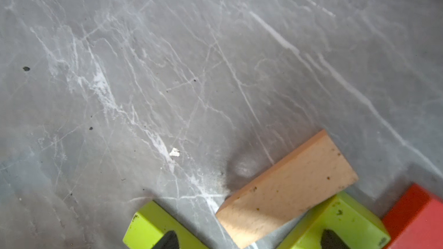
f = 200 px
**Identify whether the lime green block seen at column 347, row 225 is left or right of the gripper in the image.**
Right.

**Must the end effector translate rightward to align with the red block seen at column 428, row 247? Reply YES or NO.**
YES.

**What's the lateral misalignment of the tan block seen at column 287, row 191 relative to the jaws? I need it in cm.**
2 cm to the right.

